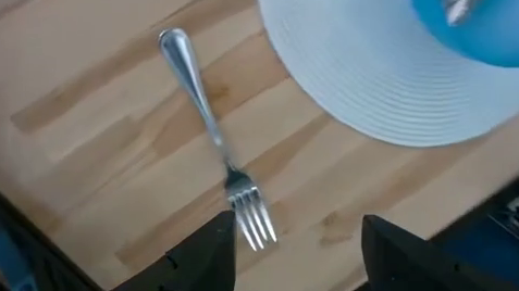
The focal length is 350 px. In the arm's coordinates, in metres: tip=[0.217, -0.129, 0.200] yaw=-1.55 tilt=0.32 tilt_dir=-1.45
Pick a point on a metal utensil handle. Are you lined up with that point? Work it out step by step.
Metal utensil handle: at (175, 43)
Going straight down, the gripper lands at: (208, 119)
Gap right in the image ≈ -0.021 m
Gap up in the image ≈ 0.058 m
Image right, in the arm's axes = (cos(yaw), sin(yaw)) = (cos(-1.55), sin(-1.55)) = (0.021, -1.000)
Image up, in the arm's axes = (-sin(yaw), cos(yaw)) = (1.000, 0.021)
Move = gap right × image right + gap up × image up = -0.021 × (0.021, -1.000) + 0.058 × (1.000, 0.021) = (0.058, 0.022) m
Target = tip + move = (0.217, -0.129) + (0.058, 0.022) = (0.275, -0.107) m
Distance to move = √(0.058² + 0.022²) = 0.062 m
Lined up (within 0.02 m)? 0.062 ≥ 0.02, so no
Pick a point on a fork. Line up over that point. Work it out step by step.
Fork: at (245, 200)
Going straight down, the gripper lands at: (208, 119)
Gap right in the image ≈ 0.029 m
Gap up in the image ≈ -0.077 m
Image right, in the arm's axes = (cos(yaw), sin(yaw)) = (cos(-1.55), sin(-1.55)) = (0.021, -1.000)
Image up, in the arm's axes = (-sin(yaw), cos(yaw)) = (1.000, 0.021)
Move = gap right × image right + gap up × image up = 0.029 × (0.021, -1.000) + (-0.077) × (1.000, 0.021) = (-0.076, -0.031) m
Target = tip + move = (0.217, -0.129) + (-0.076, -0.031) = (0.141, -0.160) m
Distance to move = √((-0.076)² + (-0.031)²) = 0.082 m
Already lined up (within 0.02 m)? 0.082 ≥ 0.02, so no
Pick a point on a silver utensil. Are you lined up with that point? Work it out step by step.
Silver utensil: at (458, 4)
Going straight down, the gripper lands at: (208, 119)
Gap right in the image ≈ 0.213 m
Gap up in the image ≈ 0.091 m
Image right, in the arm's axes = (cos(yaw), sin(yaw)) = (cos(-1.55), sin(-1.55)) = (0.021, -1.000)
Image up, in the arm's axes = (-sin(yaw), cos(yaw)) = (1.000, 0.021)
Move = gap right × image right + gap up × image up = 0.213 × (0.021, -1.000) + 0.091 × (1.000, 0.021) = (0.095, -0.211) m
Target = tip + move = (0.217, -0.129) + (0.095, -0.211) = (0.312, -0.340) m
Distance to move = √(0.095² + (-0.211)²) = 0.231 m
Lined up (within 0.02 m)? 0.231 ≥ 0.02, so no
